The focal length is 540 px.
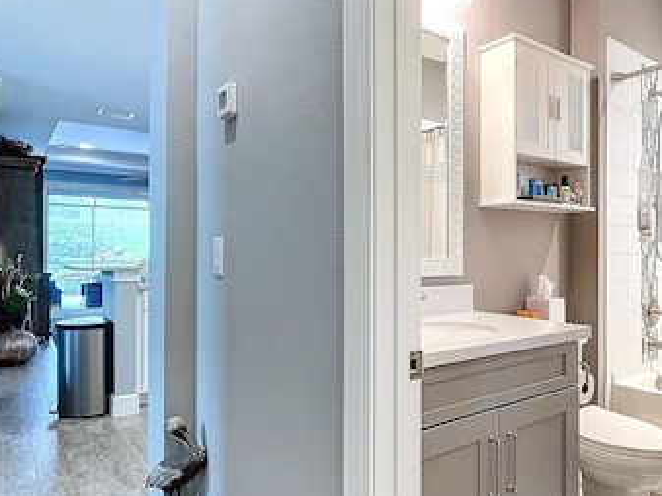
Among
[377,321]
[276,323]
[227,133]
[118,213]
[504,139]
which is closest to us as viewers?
[377,321]

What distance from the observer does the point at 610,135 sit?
2533mm

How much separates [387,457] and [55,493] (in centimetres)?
233

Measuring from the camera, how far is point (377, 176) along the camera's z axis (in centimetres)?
106

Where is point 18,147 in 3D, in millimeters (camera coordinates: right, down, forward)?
(-3491, -1166, 6970)

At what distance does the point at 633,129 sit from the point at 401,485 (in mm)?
2439

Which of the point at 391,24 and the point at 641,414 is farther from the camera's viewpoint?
the point at 641,414

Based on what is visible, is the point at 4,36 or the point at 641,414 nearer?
the point at 641,414

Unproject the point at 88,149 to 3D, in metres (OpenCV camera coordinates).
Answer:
(-3.37, -1.43, 8.55)

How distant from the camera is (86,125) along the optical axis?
7.17 m

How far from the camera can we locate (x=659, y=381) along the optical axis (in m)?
2.45

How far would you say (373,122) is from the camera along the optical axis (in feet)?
3.48

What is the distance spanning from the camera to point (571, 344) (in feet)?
5.66

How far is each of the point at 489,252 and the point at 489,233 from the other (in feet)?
0.28

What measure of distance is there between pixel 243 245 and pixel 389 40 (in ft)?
2.59

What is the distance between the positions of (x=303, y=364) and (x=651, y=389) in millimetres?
1971

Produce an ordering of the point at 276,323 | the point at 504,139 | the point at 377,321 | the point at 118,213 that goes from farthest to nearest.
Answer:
the point at 118,213, the point at 504,139, the point at 276,323, the point at 377,321

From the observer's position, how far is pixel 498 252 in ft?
7.67

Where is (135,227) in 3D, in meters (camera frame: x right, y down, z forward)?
(-3.57, -0.40, 11.14)

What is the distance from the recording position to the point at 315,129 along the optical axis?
126 centimetres

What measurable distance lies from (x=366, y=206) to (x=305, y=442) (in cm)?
59

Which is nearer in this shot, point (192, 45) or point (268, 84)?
point (268, 84)

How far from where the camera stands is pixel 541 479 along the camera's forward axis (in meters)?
1.64
